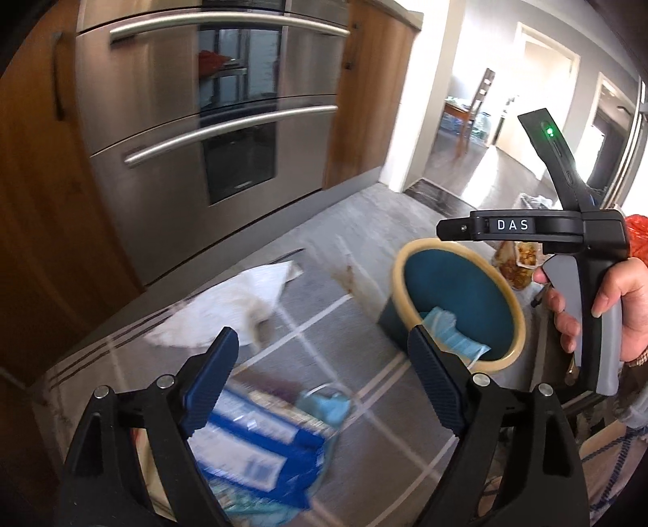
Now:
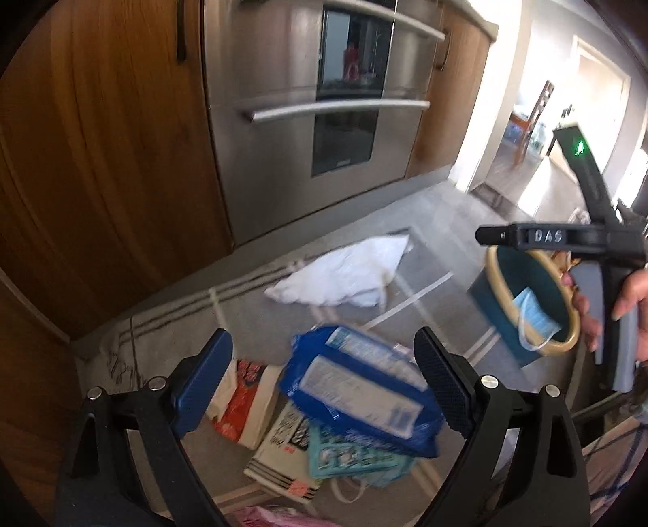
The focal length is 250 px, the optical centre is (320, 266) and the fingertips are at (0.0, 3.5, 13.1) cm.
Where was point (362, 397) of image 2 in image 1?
[215, 447]
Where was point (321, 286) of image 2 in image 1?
[194, 328]
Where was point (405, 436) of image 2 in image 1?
[267, 488]
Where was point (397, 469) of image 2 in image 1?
[280, 514]
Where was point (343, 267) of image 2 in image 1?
[214, 306]
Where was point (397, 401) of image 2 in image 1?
[252, 453]
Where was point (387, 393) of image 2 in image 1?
[241, 444]
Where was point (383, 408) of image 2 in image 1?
[237, 459]
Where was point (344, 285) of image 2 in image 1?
[212, 326]
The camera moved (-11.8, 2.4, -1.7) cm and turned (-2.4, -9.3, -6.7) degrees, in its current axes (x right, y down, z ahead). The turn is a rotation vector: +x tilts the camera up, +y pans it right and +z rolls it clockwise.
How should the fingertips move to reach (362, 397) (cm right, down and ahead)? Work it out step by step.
In image 1: (215, 447)
Lens distortion: too large to triangulate
Depth by eye ≈ 19.7 cm
Right of the camera ≈ 3.7 cm
Down from the camera ≈ 11.6 cm
From the fingertips = (right, down, depth) − fingertips = (3.7, 11.6, 19.7) − (0.0, 3.5, 13.1) = (3.7, 8.1, 6.6) cm
Would the fingertips close on that exact spot? no
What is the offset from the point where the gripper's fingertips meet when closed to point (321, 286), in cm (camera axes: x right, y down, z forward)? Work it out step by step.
In image 1: (194, 328)
Lens distortion: too large to triangulate
Depth by eye ≈ 31.9 cm
Right of the camera = (x − centre x) × depth ÷ focal length = (321 − 320) × 31.9 ÷ 250 = 0.1 cm
Down from the camera = (y − centre y) × depth ÷ focal length = (286 − 266) × 31.9 ÷ 250 = 2.6 cm
From the fingertips = (right, down, depth) − fingertips = (0.1, 2.6, 31.9) − (0.0, 3.5, 13.1) = (0.1, -0.9, 18.8) cm
Would the fingertips close on that exact spot? no
